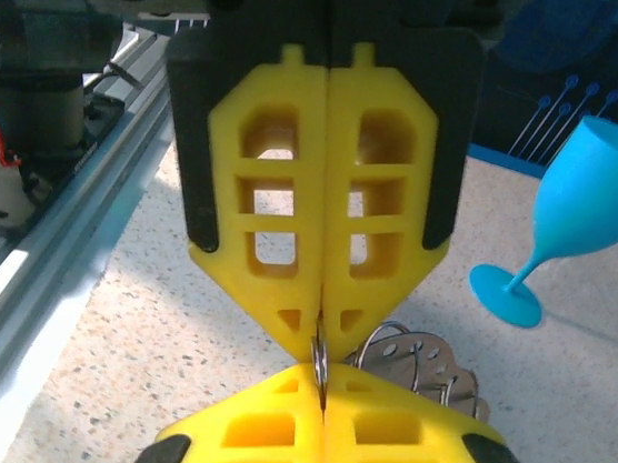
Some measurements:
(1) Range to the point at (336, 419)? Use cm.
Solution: 6.8
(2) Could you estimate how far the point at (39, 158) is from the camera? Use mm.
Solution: 330
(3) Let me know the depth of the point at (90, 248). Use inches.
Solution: 12.3
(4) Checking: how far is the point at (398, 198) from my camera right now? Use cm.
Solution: 8.2
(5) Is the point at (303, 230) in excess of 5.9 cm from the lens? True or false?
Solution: True.
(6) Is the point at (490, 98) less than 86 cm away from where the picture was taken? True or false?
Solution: True.
